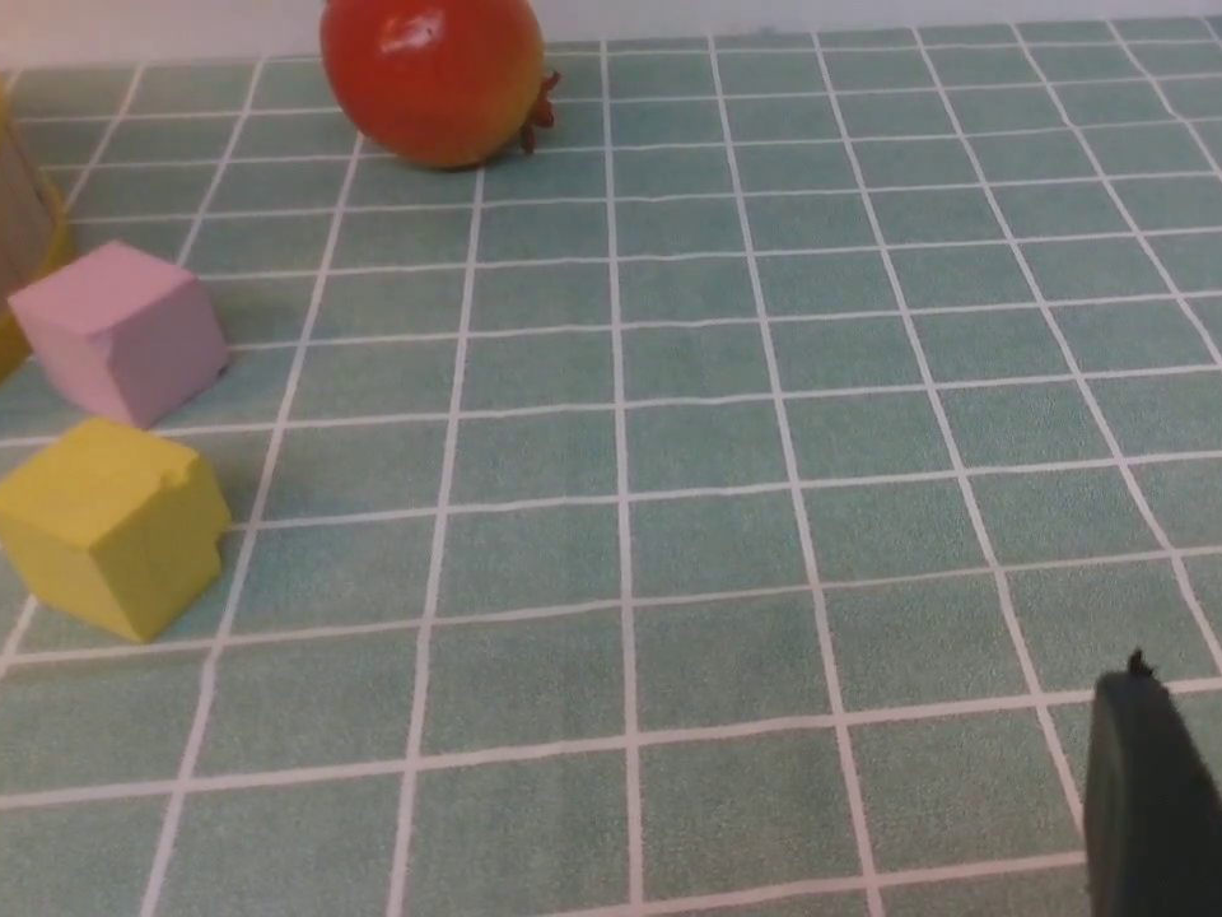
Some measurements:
**How far away does the basket seen at [21, 246] sit from the point where this was shot (millimeters)? Return JSON.**
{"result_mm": 353}

**Grasp planning: width of the yellow cube seen at [105, 513] (millimeters)? Return JSON.**
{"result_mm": 53}

